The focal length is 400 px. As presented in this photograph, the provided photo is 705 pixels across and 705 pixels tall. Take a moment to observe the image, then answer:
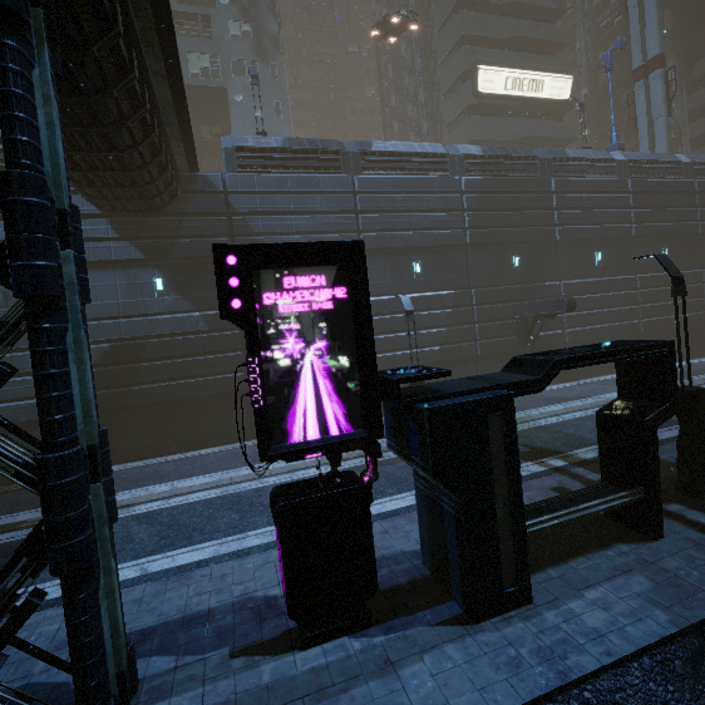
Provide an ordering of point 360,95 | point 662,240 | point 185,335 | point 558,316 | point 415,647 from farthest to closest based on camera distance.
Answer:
1. point 360,95
2. point 662,240
3. point 558,316
4. point 185,335
5. point 415,647

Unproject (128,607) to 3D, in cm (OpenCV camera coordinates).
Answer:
(-411, 467, 763)

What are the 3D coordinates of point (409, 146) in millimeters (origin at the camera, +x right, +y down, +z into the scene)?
(3040, -10967, 20797)

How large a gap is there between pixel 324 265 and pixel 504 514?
4852mm

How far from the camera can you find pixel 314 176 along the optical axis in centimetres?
1855

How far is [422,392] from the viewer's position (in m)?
6.66

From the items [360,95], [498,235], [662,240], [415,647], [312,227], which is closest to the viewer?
[415,647]

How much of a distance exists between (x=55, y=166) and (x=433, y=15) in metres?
45.3

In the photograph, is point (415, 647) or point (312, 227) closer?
point (415, 647)

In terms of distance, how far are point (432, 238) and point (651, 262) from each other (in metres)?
15.9

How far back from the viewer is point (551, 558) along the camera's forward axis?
7633 millimetres

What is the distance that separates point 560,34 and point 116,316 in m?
45.4

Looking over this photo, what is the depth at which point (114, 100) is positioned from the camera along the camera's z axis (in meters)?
9.21

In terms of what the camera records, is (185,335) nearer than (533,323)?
Yes

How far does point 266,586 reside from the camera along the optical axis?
7.79 m

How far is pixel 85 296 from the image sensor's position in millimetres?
5345

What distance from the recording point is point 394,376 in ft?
20.3

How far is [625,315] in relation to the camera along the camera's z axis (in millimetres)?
24514

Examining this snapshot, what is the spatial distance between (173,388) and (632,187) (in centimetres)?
2860

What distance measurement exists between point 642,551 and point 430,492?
13.8 feet

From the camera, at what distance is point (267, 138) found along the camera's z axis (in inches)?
739

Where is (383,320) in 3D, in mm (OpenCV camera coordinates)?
(1539, -1620, 19837)

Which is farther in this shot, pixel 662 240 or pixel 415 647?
pixel 662 240
